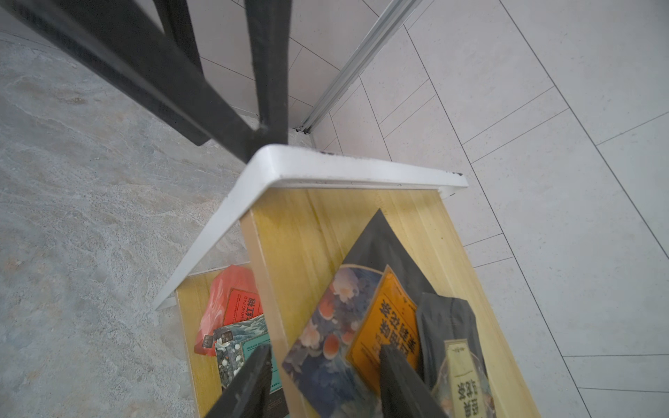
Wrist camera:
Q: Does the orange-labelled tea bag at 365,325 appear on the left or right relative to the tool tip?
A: right
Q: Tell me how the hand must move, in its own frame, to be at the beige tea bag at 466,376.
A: 0.073 metres to the right, 0.032 metres down, 0.013 metres forward
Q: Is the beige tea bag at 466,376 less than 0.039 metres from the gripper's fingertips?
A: nope
